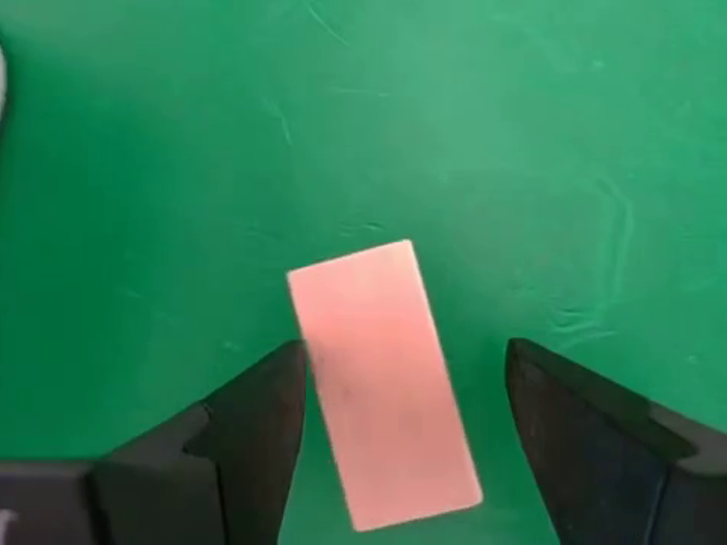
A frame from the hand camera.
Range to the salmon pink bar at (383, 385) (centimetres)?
Approx. 10.9 cm.
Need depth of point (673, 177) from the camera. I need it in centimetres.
Approx. 11.8 cm.
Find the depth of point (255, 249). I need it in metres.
Approx. 0.126 m.
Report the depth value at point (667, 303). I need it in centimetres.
Approx. 11.7 cm.
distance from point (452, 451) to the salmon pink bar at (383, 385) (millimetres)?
Approx. 21 mm.
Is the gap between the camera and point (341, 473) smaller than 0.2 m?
Yes.
